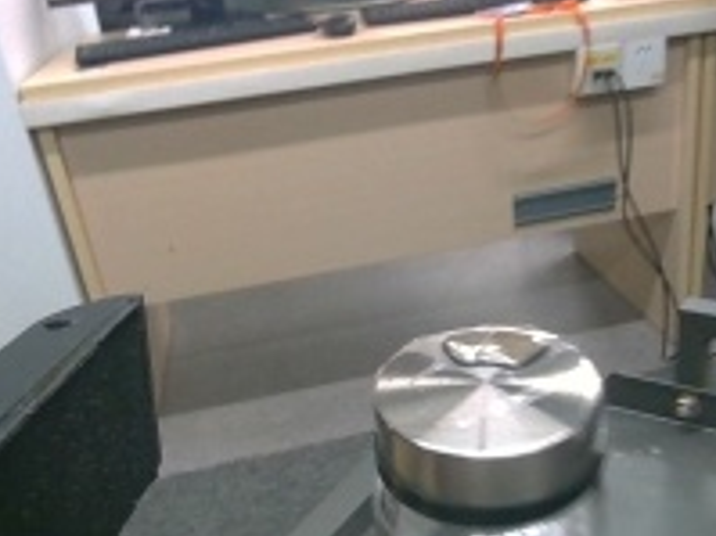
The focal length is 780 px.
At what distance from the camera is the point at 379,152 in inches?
52.99

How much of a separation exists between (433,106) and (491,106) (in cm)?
10.1

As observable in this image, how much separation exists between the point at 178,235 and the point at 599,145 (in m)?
0.759

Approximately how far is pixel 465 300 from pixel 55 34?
43.42 inches

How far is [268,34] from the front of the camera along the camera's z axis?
145.6 cm

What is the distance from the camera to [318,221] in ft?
4.516

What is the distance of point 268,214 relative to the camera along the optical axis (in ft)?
4.469

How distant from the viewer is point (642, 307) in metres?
1.812

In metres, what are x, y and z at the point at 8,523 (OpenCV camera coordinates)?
(-0.030, 0.022, 0.068)

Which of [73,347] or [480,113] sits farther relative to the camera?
[480,113]

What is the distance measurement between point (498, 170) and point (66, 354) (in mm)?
1341

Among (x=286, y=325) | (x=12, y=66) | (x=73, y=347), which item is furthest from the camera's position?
(x=286, y=325)

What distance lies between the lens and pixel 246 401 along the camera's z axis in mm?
1708

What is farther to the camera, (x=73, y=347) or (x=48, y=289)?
(x=48, y=289)

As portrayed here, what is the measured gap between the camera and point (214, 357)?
1893 mm

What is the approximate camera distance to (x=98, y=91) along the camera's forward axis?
124.7 cm

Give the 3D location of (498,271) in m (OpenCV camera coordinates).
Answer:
(0.384, 0.011, 2.106)
